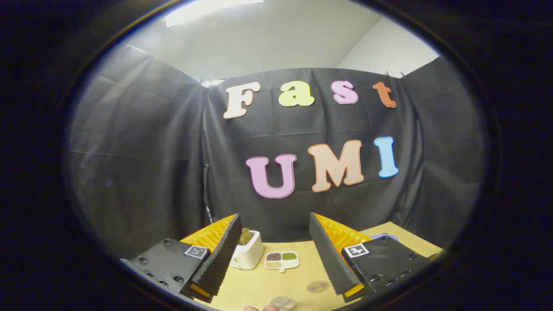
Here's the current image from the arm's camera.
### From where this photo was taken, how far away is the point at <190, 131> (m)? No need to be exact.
Around 0.76 m.

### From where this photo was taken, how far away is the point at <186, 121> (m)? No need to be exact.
Around 0.73 m.

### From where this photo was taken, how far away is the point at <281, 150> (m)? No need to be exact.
Around 0.81 m.

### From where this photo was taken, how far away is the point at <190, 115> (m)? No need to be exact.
Around 0.75 m.

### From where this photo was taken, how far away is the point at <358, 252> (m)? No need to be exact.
Around 0.06 m.

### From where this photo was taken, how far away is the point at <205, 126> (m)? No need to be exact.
Around 0.84 m.

